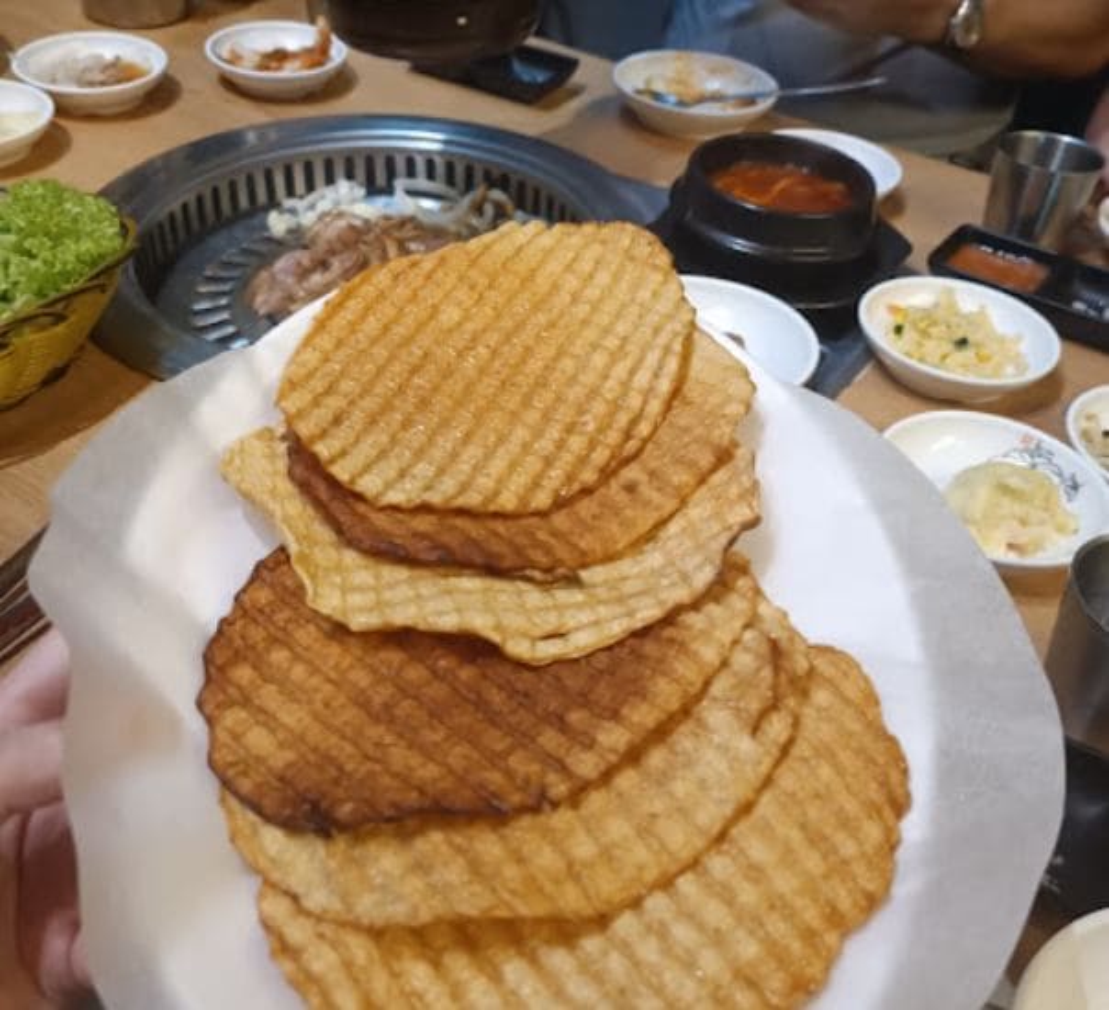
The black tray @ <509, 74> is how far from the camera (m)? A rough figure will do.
The camera is 1.21 m from the black tray @ <509, 74>.
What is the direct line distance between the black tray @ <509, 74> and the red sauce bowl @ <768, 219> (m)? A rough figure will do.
My estimate is 0.31 m.
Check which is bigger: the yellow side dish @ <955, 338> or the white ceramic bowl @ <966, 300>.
my pick is the white ceramic bowl
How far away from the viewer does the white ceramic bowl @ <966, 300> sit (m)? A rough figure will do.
1.01 m or so.
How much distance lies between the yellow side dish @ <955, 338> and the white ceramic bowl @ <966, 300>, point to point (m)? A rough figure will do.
Approximately 0.05 m.
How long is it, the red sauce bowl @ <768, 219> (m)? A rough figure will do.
Somewhere around 0.11 m.
